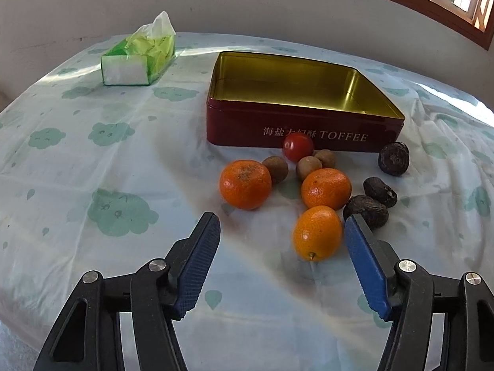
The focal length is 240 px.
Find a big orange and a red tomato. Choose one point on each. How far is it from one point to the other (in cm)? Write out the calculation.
Big orange: pixel (244, 180), depth ≈ 17.8 cm
Red tomato: pixel (297, 144), depth ≈ 23.8 cm
Offset in the image plane ≈ 5.1 cm
Depth offset = 23.8 - 17.8 = 6.0 cm
Total distance = √(offset in the image plane² + depth offset²) = √(5.1² + 6.0²) = 7.9 cm
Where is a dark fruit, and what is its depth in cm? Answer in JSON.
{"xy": [376, 188], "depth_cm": 20.8}
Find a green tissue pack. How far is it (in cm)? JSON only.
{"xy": [138, 59], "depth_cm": 30.3}
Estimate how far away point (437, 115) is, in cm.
45.0
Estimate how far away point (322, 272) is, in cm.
16.0
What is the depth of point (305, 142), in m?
0.240
